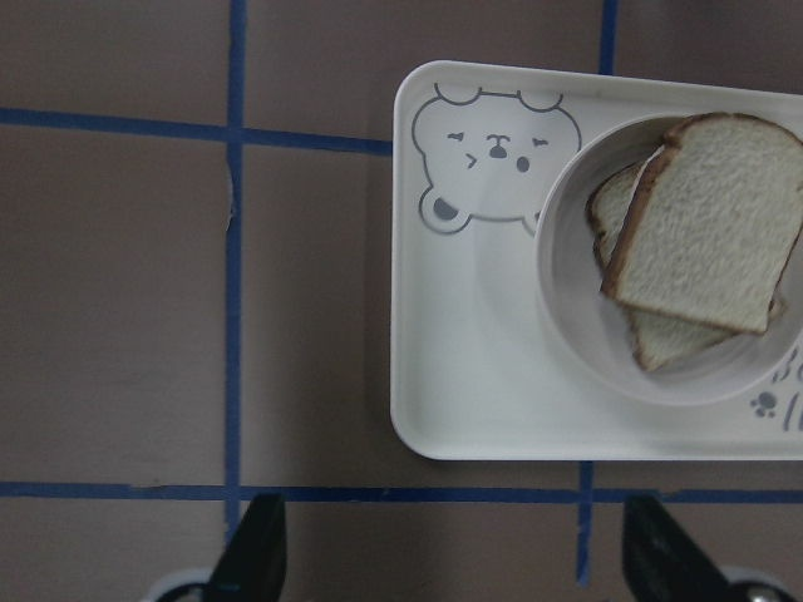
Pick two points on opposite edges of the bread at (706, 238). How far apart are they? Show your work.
Real size ≈ 12.5 cm
Opposite edges: (680, 317), (749, 115)
Size in the image = √((749 - 680)² + (317 - 115)²) = 213 px
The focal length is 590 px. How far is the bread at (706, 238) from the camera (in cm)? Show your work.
Distance = focal length · real size / size in the image = 590 · 12.5 / 213 = 34.6 cm
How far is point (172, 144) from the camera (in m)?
0.343
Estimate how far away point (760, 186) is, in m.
0.350
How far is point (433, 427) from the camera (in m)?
0.369
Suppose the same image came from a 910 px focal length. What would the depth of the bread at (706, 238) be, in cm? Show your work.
Distance = focal length · real size / size in the image = 910 · 12.5 / 213 = 53.4 cm
